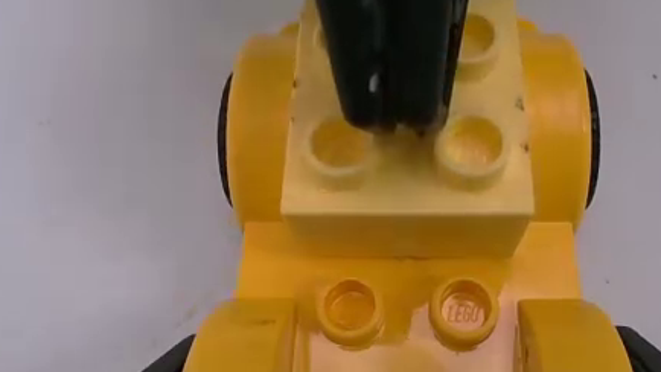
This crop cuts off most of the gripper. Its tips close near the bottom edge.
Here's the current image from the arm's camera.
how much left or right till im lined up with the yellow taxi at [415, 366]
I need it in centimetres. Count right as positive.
0.1
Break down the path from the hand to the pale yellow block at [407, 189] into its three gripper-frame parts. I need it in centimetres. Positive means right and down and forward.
(0.0, -3.5, -0.5)
